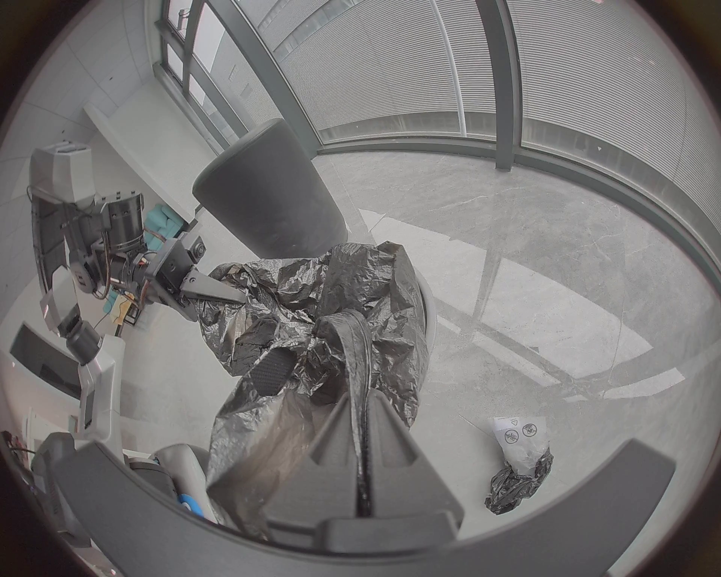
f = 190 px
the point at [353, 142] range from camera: 113.3 centimetres
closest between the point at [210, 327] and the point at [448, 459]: the point at [210, 327]
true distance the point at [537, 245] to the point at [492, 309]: 23.0 centimetres
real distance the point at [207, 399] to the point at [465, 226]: 109.6 centimetres
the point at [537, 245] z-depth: 39.4 centimetres
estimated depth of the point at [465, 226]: 49.7 centimetres
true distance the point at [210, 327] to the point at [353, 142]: 142.1 centimetres
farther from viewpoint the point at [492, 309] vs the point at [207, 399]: the point at [207, 399]
